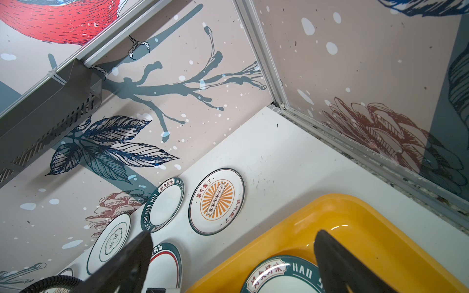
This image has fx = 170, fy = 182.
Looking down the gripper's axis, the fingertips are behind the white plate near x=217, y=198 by 29.0 centimeters.
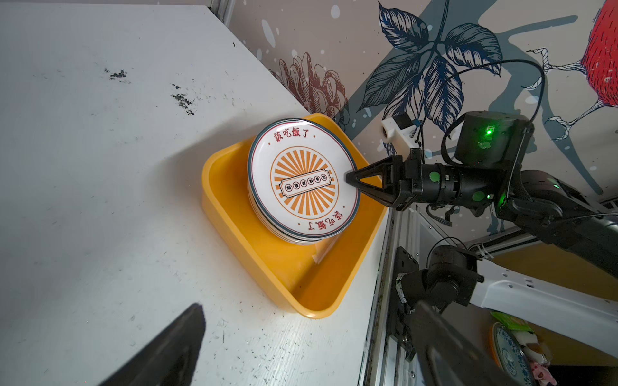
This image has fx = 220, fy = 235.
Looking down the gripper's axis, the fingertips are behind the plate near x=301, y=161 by 27.5 centimeters.
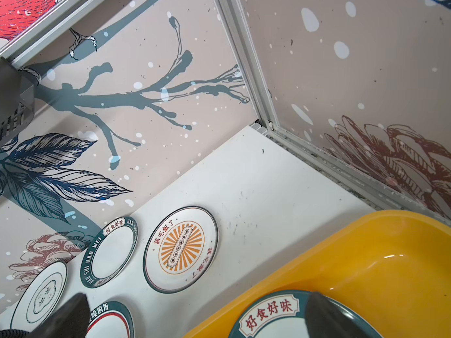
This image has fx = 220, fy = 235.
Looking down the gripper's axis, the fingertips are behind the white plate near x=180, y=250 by 28.9 centimeters.
